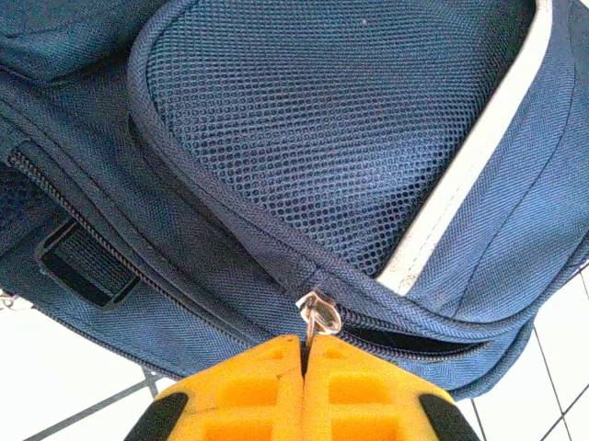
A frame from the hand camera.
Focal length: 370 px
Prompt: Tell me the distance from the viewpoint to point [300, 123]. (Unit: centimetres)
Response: ~10.4 cm

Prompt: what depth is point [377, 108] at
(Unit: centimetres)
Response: ~10.9 cm

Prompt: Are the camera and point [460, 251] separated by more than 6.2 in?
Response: no

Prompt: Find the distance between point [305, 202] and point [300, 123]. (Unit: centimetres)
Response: ~2.4 cm

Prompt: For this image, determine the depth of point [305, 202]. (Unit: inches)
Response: ~3.8 in

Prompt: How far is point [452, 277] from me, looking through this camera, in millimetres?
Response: ~107 mm

